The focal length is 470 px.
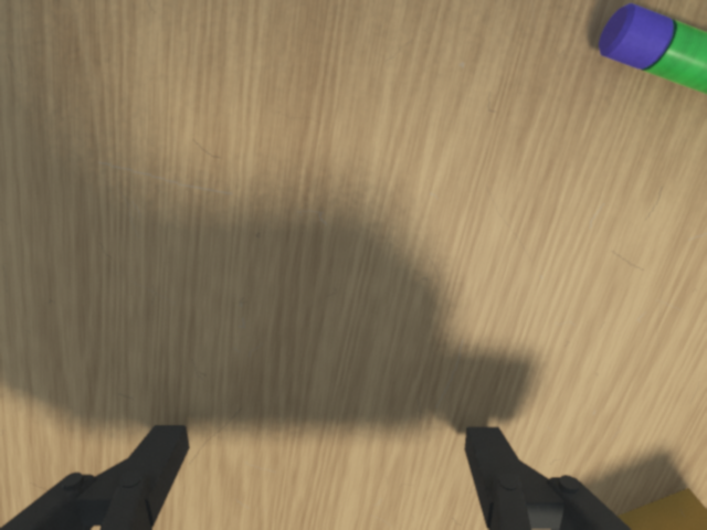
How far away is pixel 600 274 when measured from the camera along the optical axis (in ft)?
0.422

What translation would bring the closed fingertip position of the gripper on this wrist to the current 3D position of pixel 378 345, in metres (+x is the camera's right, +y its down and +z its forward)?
(0.016, -0.029, -0.005)

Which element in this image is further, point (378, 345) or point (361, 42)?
point (378, 345)

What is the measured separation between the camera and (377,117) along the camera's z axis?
11.5 cm

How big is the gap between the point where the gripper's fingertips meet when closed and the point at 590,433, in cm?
8.3

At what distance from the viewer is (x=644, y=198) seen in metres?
0.121

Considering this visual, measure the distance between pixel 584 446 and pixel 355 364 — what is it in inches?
3.10

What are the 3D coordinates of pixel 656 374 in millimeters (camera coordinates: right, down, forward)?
(90, 33, 139)

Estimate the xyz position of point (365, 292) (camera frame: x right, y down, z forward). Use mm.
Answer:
(3, 8, 131)

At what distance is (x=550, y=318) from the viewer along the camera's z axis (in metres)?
0.133

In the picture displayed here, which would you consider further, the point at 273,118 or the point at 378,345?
the point at 378,345

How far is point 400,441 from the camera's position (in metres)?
0.148

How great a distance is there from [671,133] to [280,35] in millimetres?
98

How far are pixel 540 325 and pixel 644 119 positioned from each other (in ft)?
0.194

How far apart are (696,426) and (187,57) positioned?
180mm

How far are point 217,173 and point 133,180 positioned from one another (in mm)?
22

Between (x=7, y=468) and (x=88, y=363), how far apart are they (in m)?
0.053

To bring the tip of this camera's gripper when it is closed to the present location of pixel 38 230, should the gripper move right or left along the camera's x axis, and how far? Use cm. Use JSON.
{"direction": "left", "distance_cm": 7.6}

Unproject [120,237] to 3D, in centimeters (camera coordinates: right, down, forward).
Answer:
(-6.3, -0.7, 12.6)

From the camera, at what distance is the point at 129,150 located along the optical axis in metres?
0.118

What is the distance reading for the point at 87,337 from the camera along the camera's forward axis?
0.448 ft

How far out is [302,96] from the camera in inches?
4.47

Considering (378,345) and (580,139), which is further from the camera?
(378,345)

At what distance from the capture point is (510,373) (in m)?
0.139
